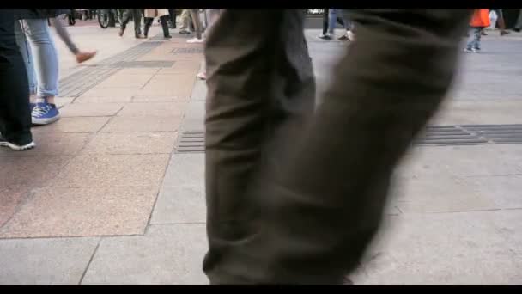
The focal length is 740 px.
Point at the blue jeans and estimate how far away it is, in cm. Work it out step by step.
Pixel: (39, 57)
Opposite edges: (32, 19), (48, 96)
Apparent size = sqrt((48 - 32)^2 + (96 - 19)^2) = 79 px
True size ≈ 45.8 cm
Depth = focal length * true size / apparent size = 740 * 45.8 / 79 = 429.0 cm
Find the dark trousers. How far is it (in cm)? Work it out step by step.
Pixel: (304, 151)
Opposite edges: (216, 283), (397, 9)
Apparent size = sqrt((397 - 216)^2 + (283 - 9)^2) = 328 px
True size ≈ 78.5 cm
Depth = focal length * true size / apparent size = 740 * 78.5 / 328 = 177.1 cm
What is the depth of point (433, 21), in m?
1.724
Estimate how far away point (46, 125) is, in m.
4.391
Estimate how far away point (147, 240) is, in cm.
282.4
